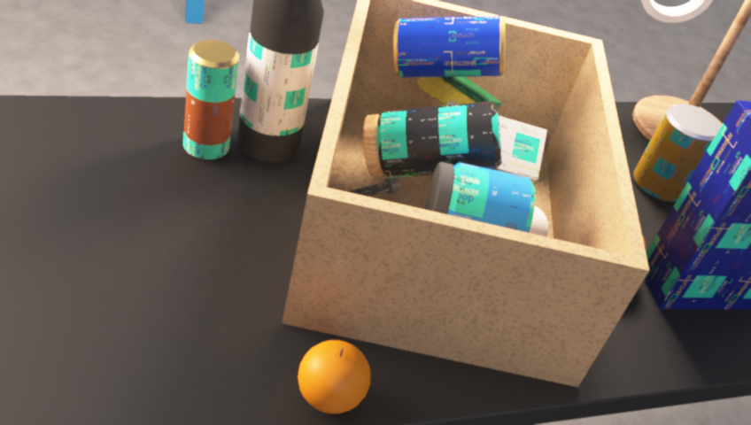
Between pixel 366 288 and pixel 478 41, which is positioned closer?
pixel 366 288

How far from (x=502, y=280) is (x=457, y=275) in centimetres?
4.0

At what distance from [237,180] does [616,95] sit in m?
2.033

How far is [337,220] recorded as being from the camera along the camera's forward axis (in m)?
0.714

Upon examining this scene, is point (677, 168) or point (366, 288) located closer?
point (366, 288)

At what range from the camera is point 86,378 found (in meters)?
0.721

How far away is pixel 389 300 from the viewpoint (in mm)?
773

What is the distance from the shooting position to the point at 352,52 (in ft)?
2.880

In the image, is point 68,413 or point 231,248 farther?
point 231,248

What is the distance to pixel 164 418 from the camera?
0.708m

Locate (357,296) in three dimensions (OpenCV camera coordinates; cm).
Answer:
(-1.7, 7.8, 77.4)

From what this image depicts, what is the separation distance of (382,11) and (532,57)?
0.638ft

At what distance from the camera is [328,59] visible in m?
2.519

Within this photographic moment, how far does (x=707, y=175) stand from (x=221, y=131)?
20.68 inches

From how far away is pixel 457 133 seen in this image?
34.12 inches

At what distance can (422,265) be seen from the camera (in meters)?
0.739

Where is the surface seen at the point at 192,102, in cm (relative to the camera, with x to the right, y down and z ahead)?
(-20.1, -12.1, 91.2)

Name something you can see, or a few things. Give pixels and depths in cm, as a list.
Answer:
- can (449, 47): 91.2 cm
